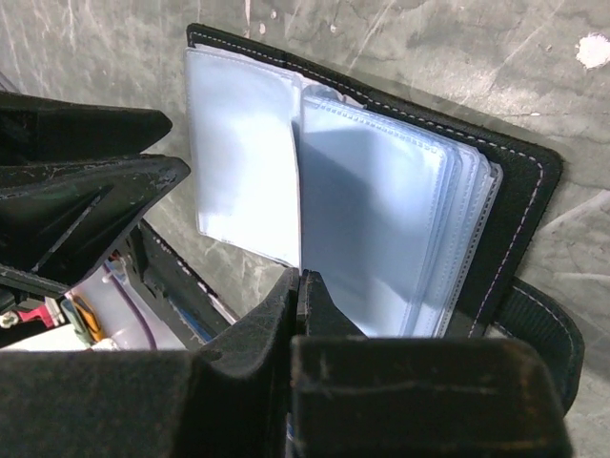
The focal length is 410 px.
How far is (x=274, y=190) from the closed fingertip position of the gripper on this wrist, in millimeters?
48

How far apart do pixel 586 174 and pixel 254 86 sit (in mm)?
117

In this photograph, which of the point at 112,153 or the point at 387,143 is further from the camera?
the point at 112,153

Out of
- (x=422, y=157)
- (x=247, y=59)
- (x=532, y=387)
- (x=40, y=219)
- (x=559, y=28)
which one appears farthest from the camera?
(x=40, y=219)

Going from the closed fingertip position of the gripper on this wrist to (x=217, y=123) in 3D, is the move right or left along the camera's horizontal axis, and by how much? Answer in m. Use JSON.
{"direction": "left", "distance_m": 0.038}

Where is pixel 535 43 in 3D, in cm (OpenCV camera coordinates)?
(5.4, -4.3, 9.4)

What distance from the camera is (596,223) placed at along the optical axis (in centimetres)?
10.0

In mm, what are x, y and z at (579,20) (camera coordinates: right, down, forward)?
(59, -45, 86)

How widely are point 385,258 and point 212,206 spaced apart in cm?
10.2

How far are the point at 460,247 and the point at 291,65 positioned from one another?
0.284ft

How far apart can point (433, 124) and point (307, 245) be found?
8.2cm

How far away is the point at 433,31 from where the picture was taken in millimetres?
110

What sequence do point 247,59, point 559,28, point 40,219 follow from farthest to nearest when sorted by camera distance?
point 40,219, point 247,59, point 559,28

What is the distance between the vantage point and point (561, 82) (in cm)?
9.3

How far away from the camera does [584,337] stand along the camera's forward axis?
0.114 metres

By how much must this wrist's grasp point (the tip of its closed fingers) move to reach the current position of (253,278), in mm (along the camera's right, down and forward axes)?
(-31, 12, 102)

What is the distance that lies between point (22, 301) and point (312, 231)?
5.33 inches

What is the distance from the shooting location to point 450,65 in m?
0.110

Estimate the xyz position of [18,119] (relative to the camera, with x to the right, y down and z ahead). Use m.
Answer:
(-0.124, -0.047, 0.182)

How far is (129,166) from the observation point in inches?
7.35

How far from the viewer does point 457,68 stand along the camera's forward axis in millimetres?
109

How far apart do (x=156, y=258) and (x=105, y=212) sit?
0.582 feet

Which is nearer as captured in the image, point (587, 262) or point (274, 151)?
point (587, 262)

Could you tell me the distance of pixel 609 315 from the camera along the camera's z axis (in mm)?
107

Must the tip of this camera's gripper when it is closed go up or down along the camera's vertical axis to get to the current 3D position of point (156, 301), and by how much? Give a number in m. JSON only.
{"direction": "down", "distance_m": 0.054}

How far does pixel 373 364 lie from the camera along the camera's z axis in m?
0.032
